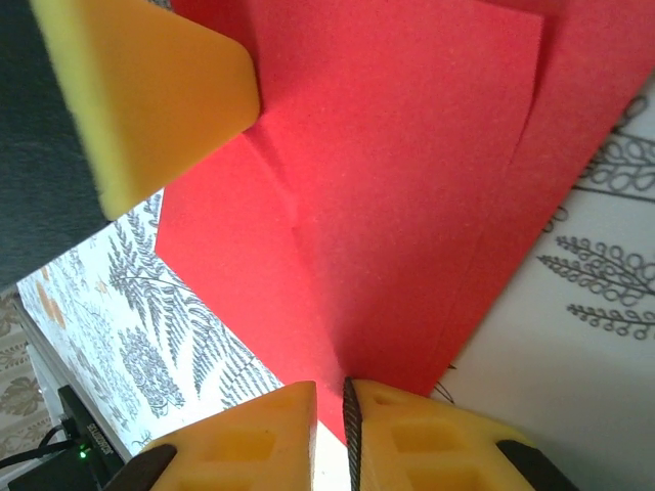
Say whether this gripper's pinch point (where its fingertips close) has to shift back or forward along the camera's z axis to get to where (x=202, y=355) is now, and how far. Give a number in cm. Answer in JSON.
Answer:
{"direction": "forward", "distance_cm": 5.6}

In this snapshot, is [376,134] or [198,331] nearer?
[376,134]

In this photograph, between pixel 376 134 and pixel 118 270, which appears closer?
pixel 376 134

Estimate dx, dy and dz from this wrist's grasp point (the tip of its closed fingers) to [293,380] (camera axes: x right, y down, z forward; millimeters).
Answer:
(-11, 1, 16)

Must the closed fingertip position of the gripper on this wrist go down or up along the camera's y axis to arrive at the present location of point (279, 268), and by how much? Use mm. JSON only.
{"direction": "up", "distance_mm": 30}

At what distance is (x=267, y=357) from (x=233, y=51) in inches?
3.14

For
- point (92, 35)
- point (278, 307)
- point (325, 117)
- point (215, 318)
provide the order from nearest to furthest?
point (92, 35) < point (325, 117) < point (278, 307) < point (215, 318)

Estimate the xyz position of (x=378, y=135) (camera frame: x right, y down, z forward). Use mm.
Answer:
(8, -18, 67)

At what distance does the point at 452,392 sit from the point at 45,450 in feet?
1.338

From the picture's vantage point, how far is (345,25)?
0.064 metres

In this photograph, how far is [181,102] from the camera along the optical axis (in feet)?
0.211

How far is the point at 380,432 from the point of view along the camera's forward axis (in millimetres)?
66

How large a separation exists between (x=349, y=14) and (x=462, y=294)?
0.160ft

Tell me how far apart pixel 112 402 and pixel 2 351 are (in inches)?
15.74

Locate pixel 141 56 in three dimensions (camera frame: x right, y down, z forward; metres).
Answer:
(-0.027, -0.027, 0.057)

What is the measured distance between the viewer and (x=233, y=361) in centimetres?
13.3

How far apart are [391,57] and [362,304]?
0.046 m

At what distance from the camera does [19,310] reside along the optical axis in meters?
0.528

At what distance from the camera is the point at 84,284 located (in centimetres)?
24.3

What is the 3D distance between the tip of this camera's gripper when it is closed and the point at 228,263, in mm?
47

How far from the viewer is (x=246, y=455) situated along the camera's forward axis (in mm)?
68

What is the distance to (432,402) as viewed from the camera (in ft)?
0.250

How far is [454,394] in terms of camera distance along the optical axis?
7.4 centimetres

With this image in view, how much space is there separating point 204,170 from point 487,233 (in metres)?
0.075

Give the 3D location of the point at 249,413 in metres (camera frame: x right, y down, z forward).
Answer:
(-0.015, 0.031, 0.073)

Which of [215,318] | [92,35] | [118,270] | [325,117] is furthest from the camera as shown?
[118,270]
